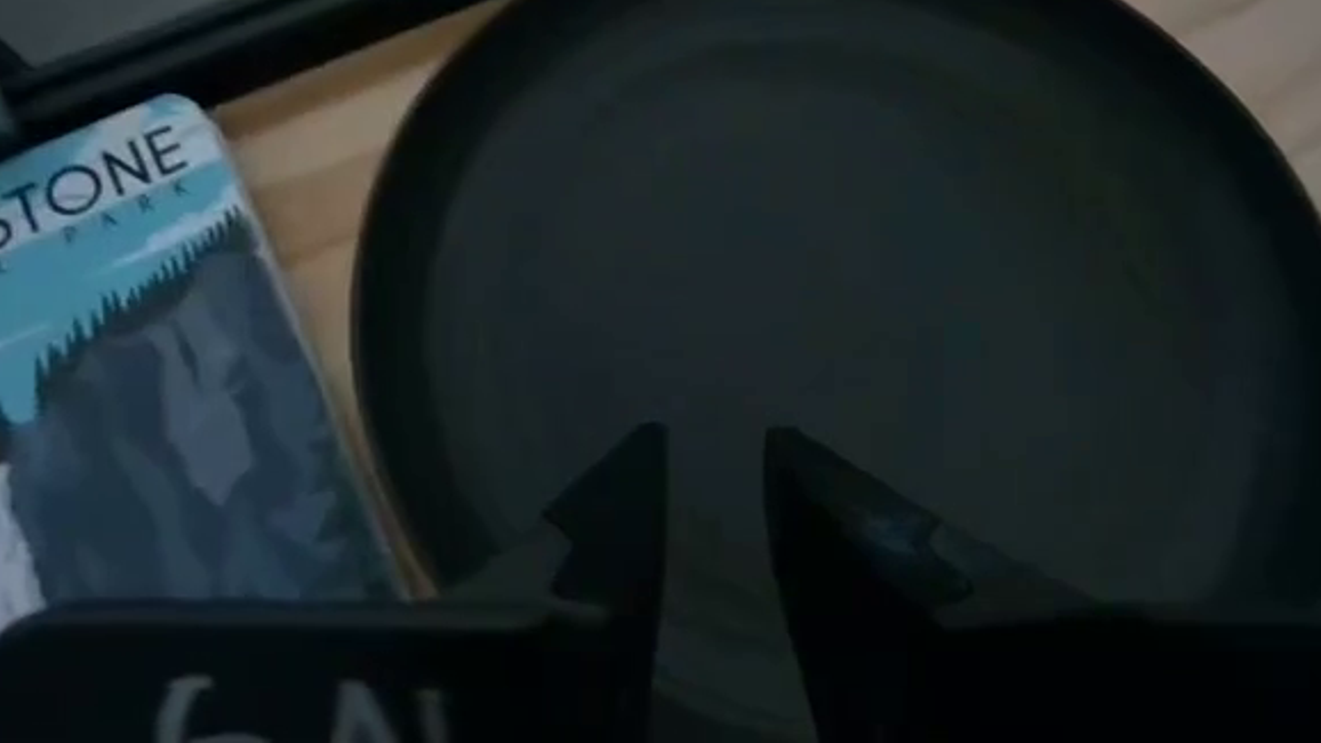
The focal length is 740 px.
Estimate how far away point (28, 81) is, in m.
0.218
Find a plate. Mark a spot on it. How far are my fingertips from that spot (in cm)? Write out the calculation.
Where the fingertips would meet: at (725, 468), depth ≈ 11.0 cm
Plate: at (881, 220), depth ≈ 22.1 cm
Forward = object depth - fingertip depth = 22.1 - 11.0 = 11.1 cm
Right of the fingertips ≈ 5.7 cm
Down from the fingertips ≈ -5.4 cm
Total distance = √(forward² + right² + down²) = √(11.1² + 5.7² + (-5.4)²) = 13.6 cm
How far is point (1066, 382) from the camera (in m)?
0.203
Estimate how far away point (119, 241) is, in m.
0.210
